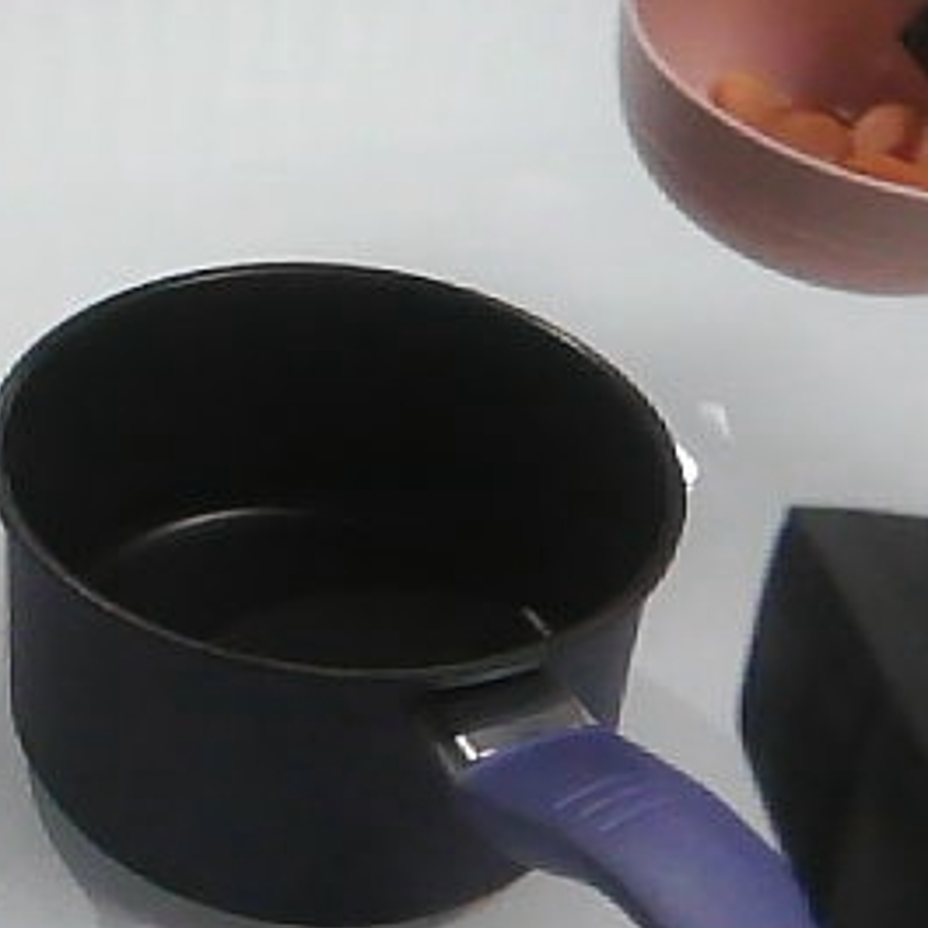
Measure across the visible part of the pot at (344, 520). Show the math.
True span ~ 14.9 cm
Edges: (383, 918), (595, 354)
Span in the image = sqrt((595 - 383)**2 + (918 - 354)**2) = 603 px
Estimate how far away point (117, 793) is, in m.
0.40
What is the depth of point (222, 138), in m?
0.76
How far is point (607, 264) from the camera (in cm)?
68.1
